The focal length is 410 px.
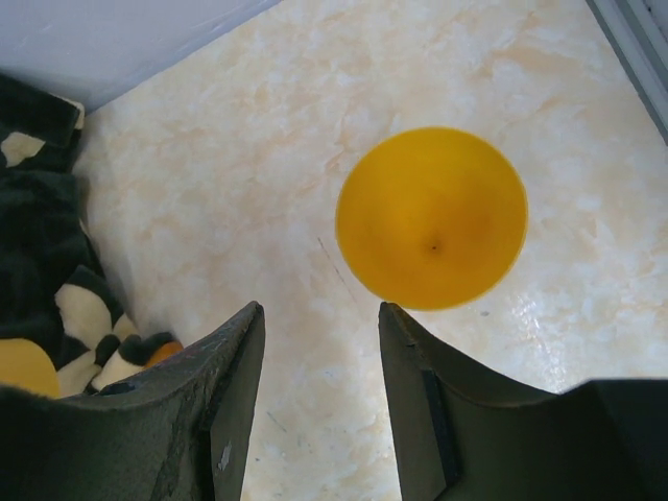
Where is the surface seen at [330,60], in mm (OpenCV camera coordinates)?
(-3, -179, 375)

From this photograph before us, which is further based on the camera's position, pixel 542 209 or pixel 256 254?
pixel 256 254

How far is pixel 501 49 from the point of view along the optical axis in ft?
1.106

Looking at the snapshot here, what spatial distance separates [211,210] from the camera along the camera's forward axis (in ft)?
1.292

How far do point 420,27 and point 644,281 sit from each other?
0.897 ft

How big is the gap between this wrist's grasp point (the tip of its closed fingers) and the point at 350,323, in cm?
20.7

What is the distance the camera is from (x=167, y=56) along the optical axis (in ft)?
1.361

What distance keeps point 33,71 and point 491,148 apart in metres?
0.431

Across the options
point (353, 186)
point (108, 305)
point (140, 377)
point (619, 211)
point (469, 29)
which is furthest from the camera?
point (108, 305)

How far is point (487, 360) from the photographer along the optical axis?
321 mm

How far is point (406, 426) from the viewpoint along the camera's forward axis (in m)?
0.099

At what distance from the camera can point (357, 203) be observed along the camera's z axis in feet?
0.640

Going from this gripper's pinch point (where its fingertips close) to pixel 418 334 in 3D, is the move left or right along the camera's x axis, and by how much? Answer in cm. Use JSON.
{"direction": "right", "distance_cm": 2.6}

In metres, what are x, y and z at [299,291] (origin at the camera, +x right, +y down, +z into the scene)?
(-0.031, 0.034, 0.365)

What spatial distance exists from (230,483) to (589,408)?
83 mm

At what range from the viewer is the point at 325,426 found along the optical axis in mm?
350

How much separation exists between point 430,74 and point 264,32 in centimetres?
16.8

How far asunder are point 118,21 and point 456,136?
0.350 m

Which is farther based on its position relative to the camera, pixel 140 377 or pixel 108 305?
pixel 108 305

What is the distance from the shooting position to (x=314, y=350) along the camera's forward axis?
14.06 inches

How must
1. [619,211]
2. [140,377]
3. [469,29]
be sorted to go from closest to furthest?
[140,377] < [619,211] < [469,29]

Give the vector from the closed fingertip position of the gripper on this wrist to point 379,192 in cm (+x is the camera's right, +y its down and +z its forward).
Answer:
(2.6, -5.0, 5.1)

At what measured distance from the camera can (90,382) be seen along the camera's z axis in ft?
1.186

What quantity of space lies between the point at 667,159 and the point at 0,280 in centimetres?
54.1

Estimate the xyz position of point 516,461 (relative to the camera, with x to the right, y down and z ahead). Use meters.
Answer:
(0.023, 0.026, 0.050)

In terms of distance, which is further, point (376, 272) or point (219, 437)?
point (376, 272)

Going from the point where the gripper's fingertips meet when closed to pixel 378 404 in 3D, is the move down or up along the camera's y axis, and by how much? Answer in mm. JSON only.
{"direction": "down", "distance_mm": 105}
